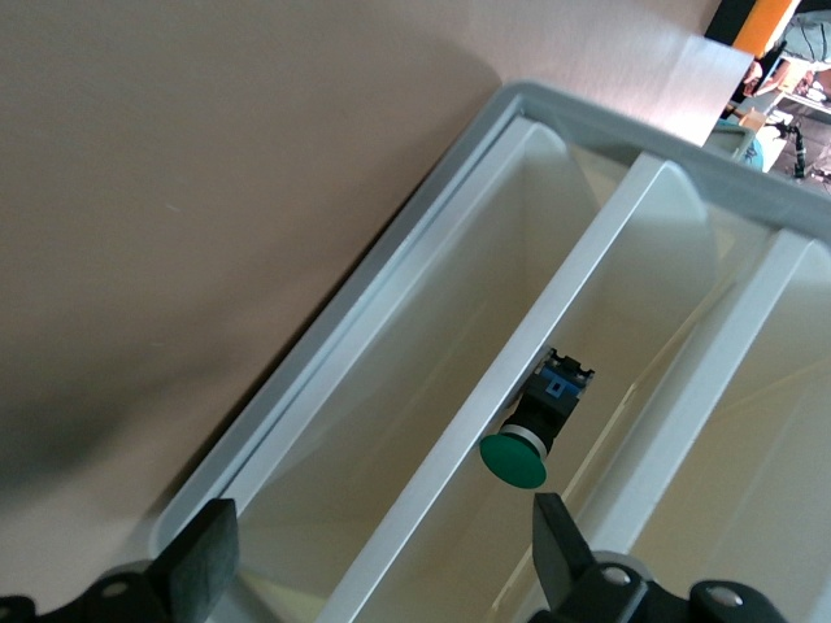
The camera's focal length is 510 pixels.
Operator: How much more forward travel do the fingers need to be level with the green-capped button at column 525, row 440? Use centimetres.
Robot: approx. 7.1 cm
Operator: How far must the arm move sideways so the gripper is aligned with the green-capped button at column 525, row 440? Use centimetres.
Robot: right: 6.0 cm
